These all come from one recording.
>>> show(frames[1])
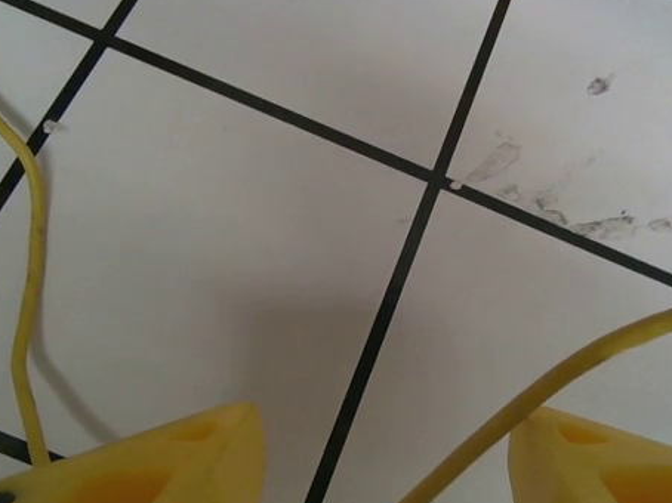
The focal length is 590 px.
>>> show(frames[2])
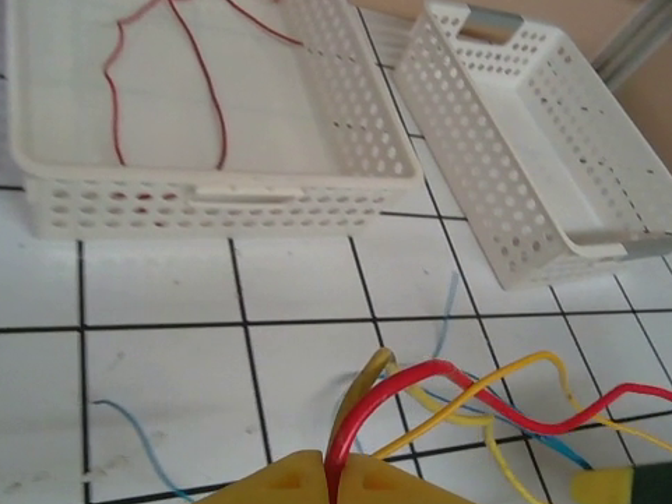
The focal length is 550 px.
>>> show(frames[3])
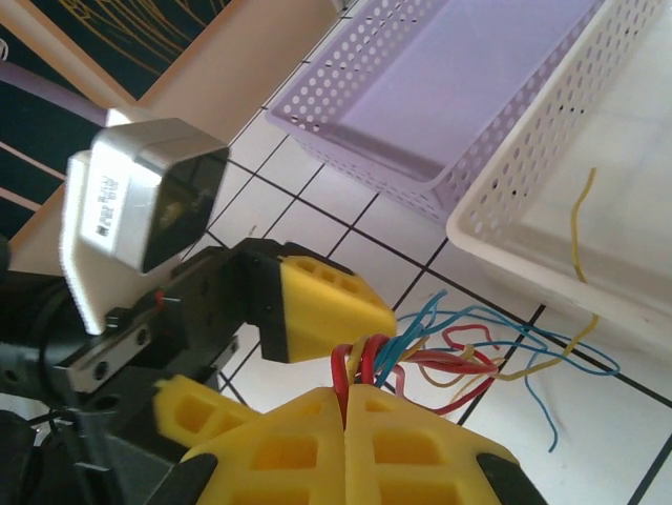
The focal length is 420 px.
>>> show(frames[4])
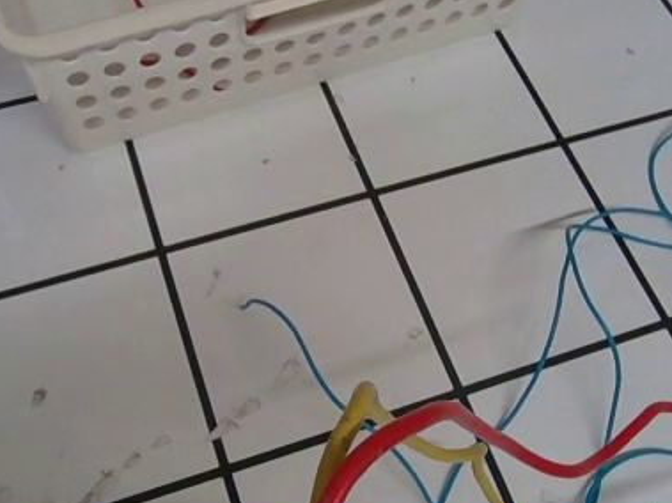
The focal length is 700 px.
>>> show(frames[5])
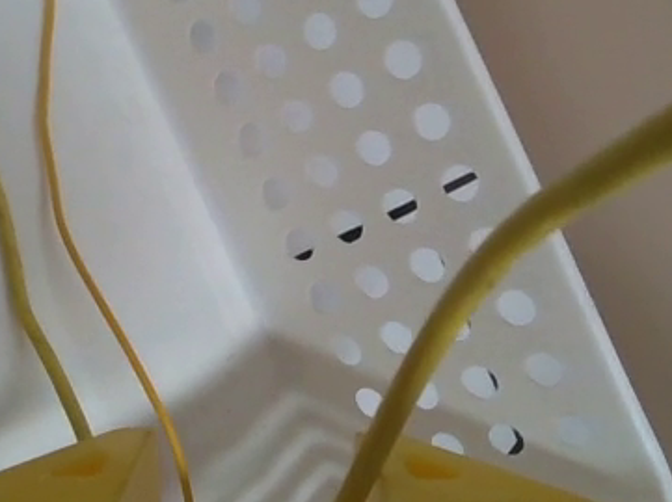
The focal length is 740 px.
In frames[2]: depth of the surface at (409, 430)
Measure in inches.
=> The camera is 14.4 inches from the surface at (409, 430).
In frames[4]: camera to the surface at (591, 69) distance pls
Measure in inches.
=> Close to 14.8 inches.
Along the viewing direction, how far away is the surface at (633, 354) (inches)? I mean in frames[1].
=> The camera is 6.1 inches from the surface at (633, 354).
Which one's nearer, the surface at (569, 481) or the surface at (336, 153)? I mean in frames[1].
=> Looks like the surface at (569, 481).
